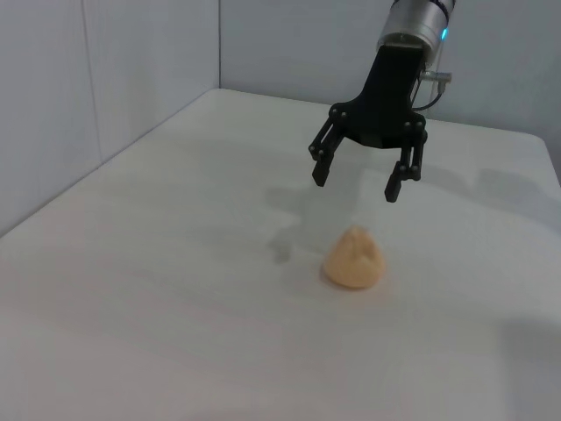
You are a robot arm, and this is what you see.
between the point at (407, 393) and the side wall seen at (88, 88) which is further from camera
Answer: It would be the side wall seen at (88, 88).
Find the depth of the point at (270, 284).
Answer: Depth: 50.8 cm.
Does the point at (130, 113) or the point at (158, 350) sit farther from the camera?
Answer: The farther one is the point at (130, 113).
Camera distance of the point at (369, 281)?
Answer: 50.9 cm, roughly.
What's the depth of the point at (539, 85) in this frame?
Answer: That's 87.4 cm.
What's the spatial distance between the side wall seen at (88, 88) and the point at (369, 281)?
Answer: Approximately 39.8 cm.
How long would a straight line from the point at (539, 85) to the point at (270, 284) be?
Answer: Around 63.0 cm.
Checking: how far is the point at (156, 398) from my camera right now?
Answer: That's 38.7 cm.
